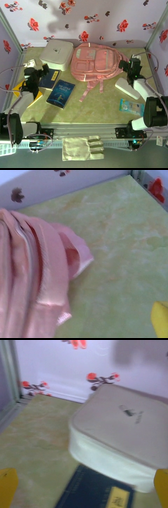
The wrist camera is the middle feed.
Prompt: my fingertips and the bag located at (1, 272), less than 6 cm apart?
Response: no

